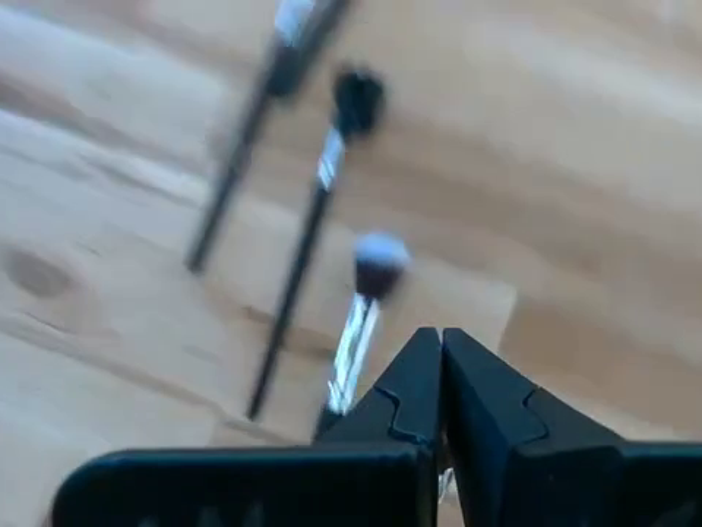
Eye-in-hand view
The brushes seen at column 307, row 249 are at a depth of 20 cm.
From where the picture was taken, the point at column 179, row 38 is about 21 cm away.
From the viewpoint of this photo, the point at column 48, row 172 is 22 cm away.
From the look of it, the point at column 218, row 27 is 21 cm from the camera.
Measured from the camera, the point at column 670, row 412 is 17 cm away.
Comparing how far the point at column 382, row 116 and the point at column 28, row 131 are from the camera, the nearer is the point at column 382, row 116.
